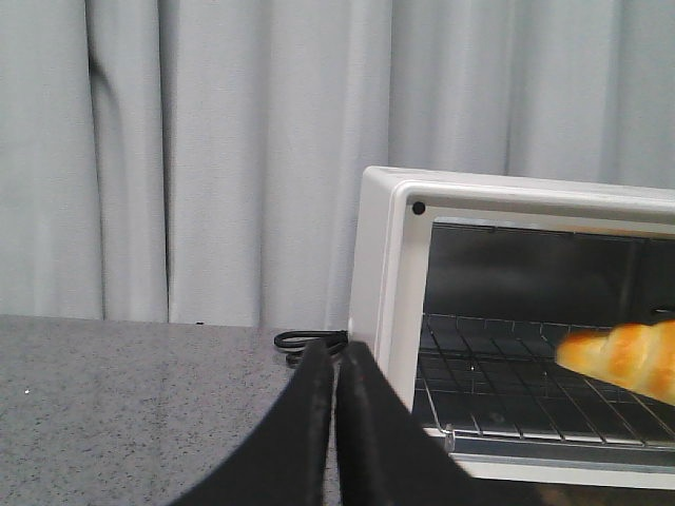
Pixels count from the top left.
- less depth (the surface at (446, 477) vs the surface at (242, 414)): The surface at (446, 477)
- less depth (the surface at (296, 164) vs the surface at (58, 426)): The surface at (58, 426)
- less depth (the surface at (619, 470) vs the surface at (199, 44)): The surface at (619, 470)
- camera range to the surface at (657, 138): 24.0 in
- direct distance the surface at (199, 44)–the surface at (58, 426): 15.4 in
